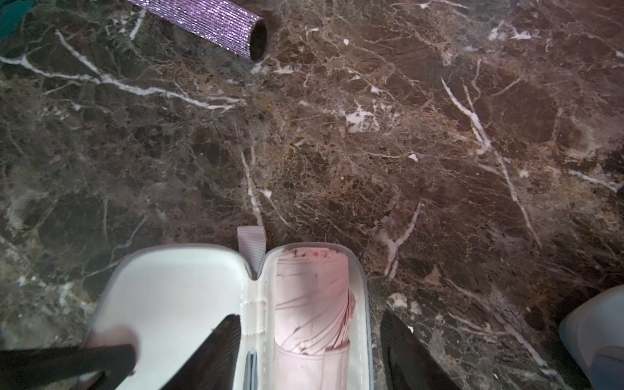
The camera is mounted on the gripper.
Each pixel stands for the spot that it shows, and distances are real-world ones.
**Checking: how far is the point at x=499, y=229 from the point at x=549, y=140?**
The distance is about 10.0 cm.

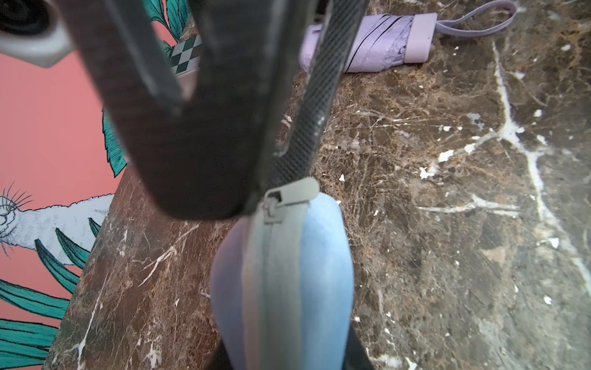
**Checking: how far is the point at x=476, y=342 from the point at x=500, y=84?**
The distance is about 21.9 cm.

